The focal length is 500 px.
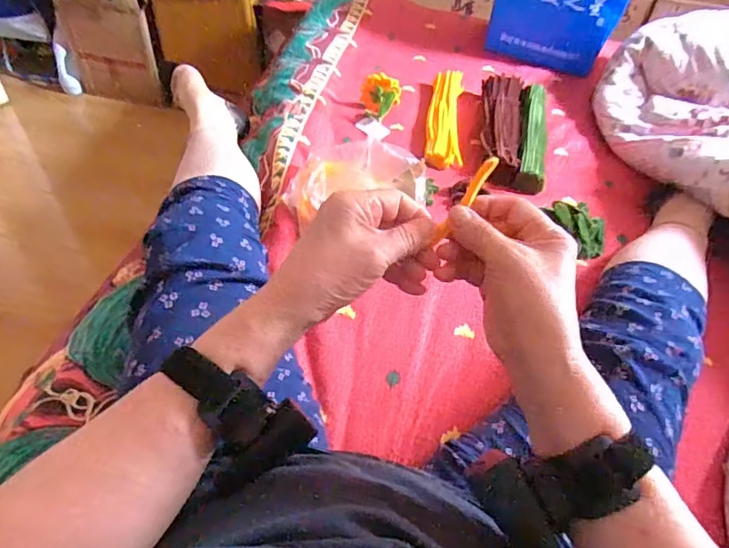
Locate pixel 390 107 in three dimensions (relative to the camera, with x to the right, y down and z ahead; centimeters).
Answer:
(4.9, -31.2, 93.3)

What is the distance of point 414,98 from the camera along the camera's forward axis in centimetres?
101.5

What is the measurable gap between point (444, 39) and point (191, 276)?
93.6cm

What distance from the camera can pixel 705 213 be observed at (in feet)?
2.504

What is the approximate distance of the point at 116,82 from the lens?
5.998 feet

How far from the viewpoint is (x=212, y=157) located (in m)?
0.753

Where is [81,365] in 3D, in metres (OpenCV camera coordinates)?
(-0.336, 0.108, 0.591)

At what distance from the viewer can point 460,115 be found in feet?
3.127

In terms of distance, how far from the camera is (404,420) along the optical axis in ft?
1.895

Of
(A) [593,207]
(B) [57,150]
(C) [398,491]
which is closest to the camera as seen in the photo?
(C) [398,491]

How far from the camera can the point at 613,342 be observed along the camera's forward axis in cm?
52.1

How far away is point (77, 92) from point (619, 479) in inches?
85.06

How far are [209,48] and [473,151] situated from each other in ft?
3.702

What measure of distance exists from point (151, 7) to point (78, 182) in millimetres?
907

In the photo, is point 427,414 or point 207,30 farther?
point 207,30

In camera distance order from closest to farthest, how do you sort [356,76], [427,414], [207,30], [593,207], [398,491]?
[398,491] < [427,414] < [593,207] < [356,76] < [207,30]

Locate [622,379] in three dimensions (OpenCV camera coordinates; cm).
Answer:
(25.8, 10.5, 49.7)

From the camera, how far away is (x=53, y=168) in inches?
82.72

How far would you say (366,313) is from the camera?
26.34 inches

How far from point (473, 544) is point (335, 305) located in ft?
0.521

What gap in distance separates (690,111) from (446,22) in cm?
61.2

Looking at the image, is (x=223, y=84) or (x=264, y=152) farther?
(x=223, y=84)

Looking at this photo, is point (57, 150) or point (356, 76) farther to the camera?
point (57, 150)
